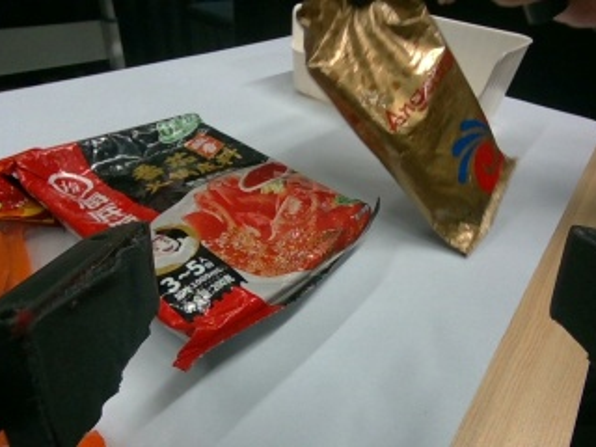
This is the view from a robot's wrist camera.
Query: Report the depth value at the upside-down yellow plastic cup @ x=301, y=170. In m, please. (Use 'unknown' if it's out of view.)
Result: unknown
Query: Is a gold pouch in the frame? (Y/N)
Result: Y
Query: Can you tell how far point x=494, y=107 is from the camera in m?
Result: About 0.423m from the camera.
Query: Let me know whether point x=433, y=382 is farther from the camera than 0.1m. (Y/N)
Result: Y
